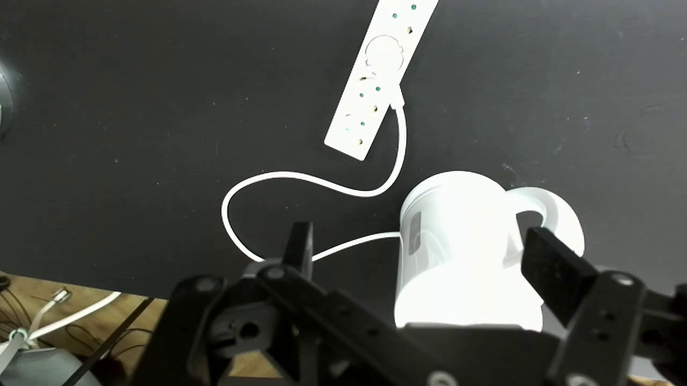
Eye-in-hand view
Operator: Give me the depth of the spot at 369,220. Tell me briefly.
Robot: Approximately 0.523 meters.
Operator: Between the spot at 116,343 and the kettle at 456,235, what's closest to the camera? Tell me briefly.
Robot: The kettle at 456,235 is closer to the camera.
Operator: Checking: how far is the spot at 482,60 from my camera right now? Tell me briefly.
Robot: The camera is 0.406 meters from the spot at 482,60.
